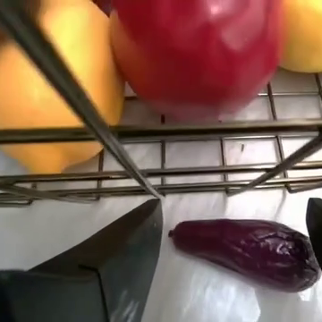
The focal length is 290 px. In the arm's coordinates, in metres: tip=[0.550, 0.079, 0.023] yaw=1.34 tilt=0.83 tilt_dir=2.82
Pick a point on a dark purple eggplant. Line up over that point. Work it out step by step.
Dark purple eggplant: pixel (249, 253)
Where the gripper would land: (227, 219)
Offset right in the image ≈ 0.008 m
Offset up in the image ≈ -0.015 m
Image right, in the arm's axes = (cos(yaw), sin(yaw)) = (cos(1.34), sin(1.34)) = (0.229, 0.973)
Image up, in the arm's axes = (-sin(yaw), cos(yaw)) = (-0.973, 0.229)
Move = offset right · image right + offset up · image up = 0.008 · (0.229, 0.973) + (-0.015) · (-0.973, 0.229) = (0.016, 0.004) m
New position = tip + move = (0.550, 0.079) + (0.016, 0.004) = (0.566, 0.083) m
Distance to move = √(0.016² + 0.004²) = 0.016 m
Lined up before moving (within 0.02 m)? 0.016 < 0.02, so yes
